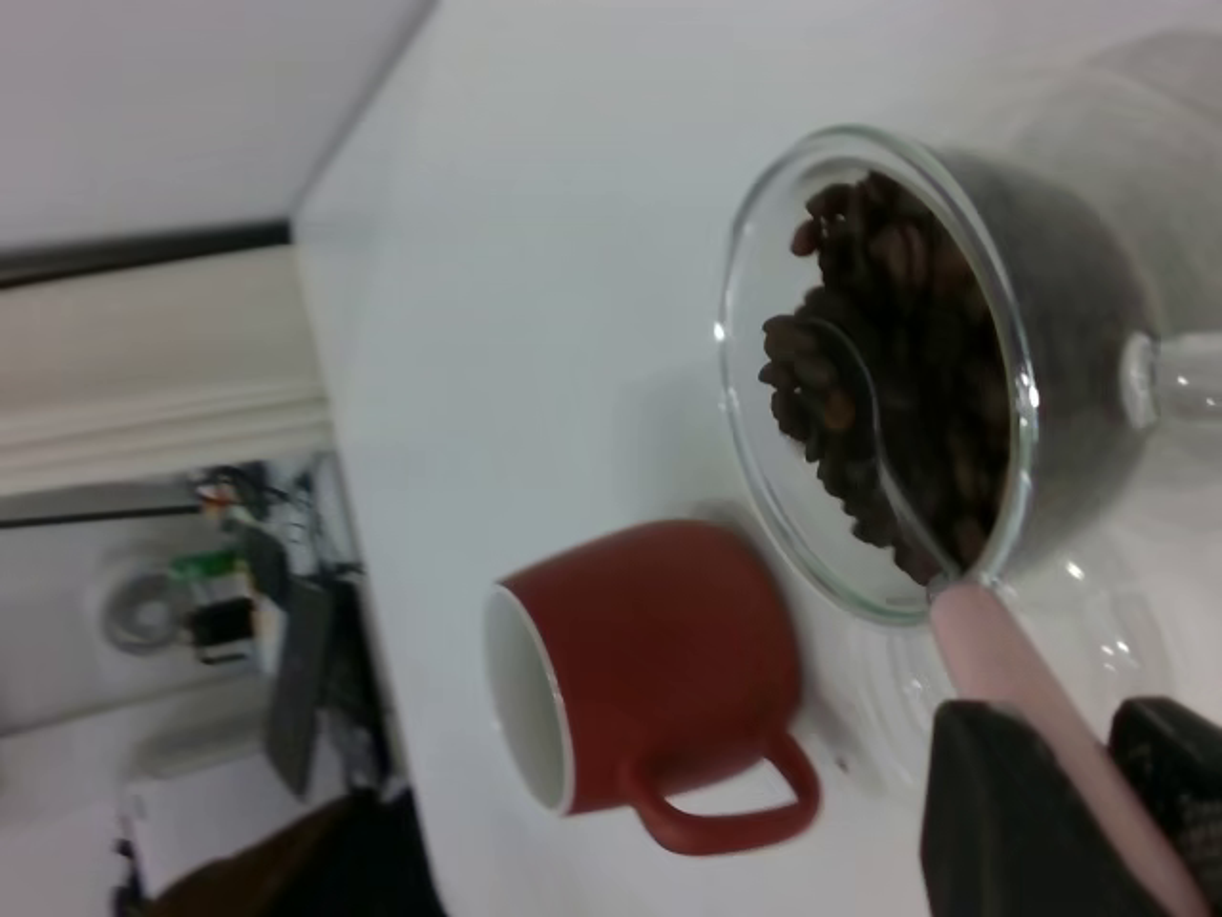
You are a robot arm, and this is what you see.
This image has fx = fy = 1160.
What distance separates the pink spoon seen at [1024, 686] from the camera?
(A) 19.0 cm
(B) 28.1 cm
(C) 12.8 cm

C

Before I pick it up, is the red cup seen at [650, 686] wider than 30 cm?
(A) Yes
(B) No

B

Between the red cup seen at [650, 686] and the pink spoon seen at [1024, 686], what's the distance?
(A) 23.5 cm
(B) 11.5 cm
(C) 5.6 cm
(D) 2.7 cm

A

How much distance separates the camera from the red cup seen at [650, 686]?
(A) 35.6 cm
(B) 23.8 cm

A

